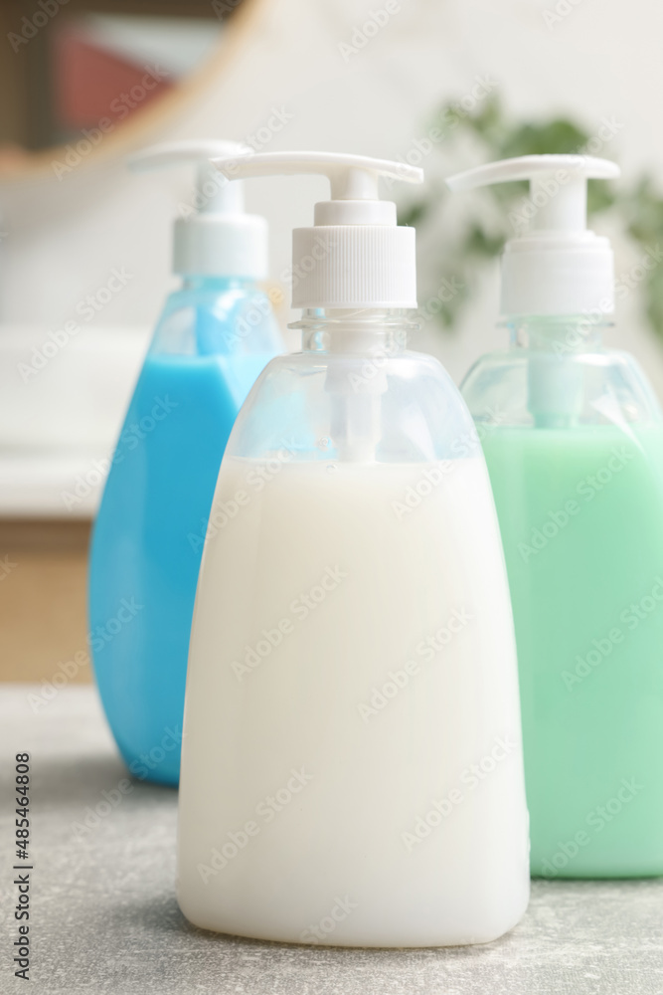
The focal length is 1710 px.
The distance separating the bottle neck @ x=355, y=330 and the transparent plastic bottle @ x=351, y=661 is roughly 8.2 cm.
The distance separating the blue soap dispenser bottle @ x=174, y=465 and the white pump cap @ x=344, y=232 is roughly 14.6 cm.
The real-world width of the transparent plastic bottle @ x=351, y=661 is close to 7.8 cm.
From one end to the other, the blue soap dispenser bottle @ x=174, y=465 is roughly 20.0 cm.
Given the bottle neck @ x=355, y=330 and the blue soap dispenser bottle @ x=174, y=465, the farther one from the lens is the blue soap dispenser bottle.
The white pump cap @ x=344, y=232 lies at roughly 41.3 cm from the camera.
